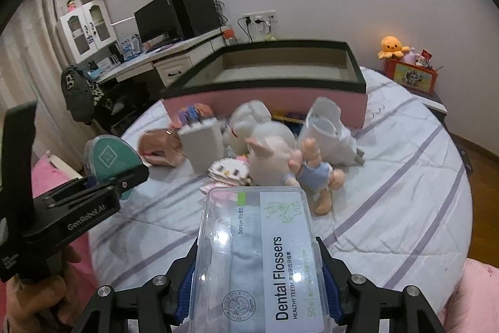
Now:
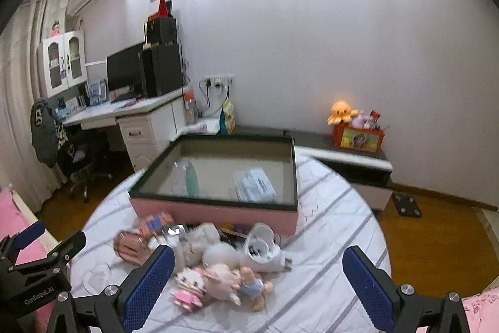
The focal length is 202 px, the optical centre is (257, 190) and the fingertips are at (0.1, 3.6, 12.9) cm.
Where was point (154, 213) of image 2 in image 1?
[188, 104]
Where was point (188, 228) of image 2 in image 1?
[230, 118]
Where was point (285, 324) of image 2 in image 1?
[361, 235]
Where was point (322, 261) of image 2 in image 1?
[399, 159]
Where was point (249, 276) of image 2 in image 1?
[313, 153]
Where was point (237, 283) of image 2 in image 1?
[296, 160]
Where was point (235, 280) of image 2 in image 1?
[293, 155]
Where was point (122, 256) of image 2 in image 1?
[147, 158]
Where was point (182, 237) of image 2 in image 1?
[222, 128]
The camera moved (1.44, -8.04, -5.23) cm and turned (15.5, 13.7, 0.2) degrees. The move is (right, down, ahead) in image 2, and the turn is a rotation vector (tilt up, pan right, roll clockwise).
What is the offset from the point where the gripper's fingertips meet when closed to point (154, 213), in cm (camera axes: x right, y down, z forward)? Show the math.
Match in image 1: (188, 104)
Lens distortion: too large to triangulate
Estimated depth: about 31.3 cm
Right of the camera: about -17.7 cm
Down from the camera: about 3.8 cm
Offset = (right, down, depth) - fingertips = (-17.7, 3.8, 31.3) - (0.1, 3.6, 12.9) = (-17.8, 0.2, 18.4) cm
If I closed now, would that point be between the fingertips? no
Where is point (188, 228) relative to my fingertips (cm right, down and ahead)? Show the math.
Match in image 1: (230, 118)
Lens distortion: too large to triangulate
Estimated depth: about 29.8 cm
Right of the camera: about -10.7 cm
Down from the camera: about 5.9 cm
Offset = (right, down, depth) - fingertips = (-10.7, 5.9, 29.8) - (0.1, 3.6, 12.9) = (-10.8, 2.3, 16.9) cm
If I closed now, would that point be between the fingertips? no
